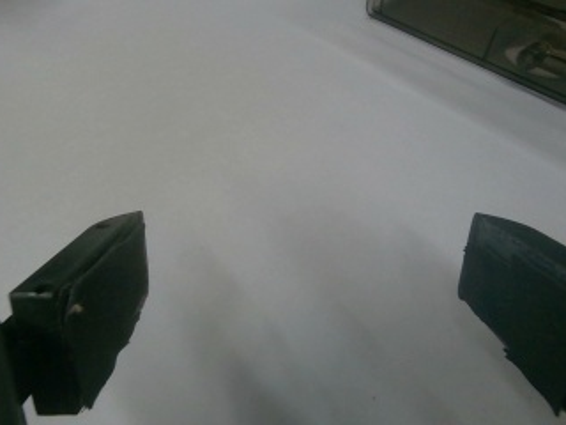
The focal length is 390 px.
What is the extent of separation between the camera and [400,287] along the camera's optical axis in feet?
0.454

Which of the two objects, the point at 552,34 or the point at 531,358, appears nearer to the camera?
the point at 531,358

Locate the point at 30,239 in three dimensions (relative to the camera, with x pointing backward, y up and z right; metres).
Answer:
(-0.156, -0.012, -0.106)

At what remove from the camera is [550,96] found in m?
0.194

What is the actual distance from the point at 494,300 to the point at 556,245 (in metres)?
0.016

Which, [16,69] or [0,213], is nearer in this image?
[0,213]

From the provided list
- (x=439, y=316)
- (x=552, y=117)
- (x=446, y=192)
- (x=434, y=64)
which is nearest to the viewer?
(x=439, y=316)

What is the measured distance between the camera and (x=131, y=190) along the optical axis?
17.0 cm

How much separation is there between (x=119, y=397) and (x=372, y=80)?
18.7 cm

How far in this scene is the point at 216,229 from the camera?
0.512ft

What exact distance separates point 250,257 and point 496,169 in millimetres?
112

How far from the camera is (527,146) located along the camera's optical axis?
0.176 meters

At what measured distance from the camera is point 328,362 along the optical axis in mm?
124

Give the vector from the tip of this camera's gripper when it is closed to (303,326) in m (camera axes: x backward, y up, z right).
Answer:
(-0.018, -0.032, 0.003)

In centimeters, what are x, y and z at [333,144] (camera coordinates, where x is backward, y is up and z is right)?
(-18.2, 3.2, 2.3)

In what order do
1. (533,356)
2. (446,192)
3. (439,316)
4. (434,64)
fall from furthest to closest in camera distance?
1. (434,64)
2. (446,192)
3. (439,316)
4. (533,356)

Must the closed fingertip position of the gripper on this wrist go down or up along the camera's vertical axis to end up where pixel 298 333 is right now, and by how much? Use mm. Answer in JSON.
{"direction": "down", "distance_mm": 34}

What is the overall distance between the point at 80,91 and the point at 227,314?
0.542 feet

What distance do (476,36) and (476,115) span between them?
5.1 centimetres

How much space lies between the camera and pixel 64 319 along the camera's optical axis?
60 millimetres

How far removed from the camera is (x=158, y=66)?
0.226 meters

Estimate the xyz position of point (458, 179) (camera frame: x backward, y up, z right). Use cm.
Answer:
(-16.7, 1.4, 7.5)

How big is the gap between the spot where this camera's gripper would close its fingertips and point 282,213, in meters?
0.048

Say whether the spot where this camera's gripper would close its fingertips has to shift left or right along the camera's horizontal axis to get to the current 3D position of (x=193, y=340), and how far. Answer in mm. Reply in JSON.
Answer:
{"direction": "left", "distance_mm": 34}

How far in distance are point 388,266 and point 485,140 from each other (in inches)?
3.28

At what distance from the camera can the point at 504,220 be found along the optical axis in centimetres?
8.8

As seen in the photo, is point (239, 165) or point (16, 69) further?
point (16, 69)
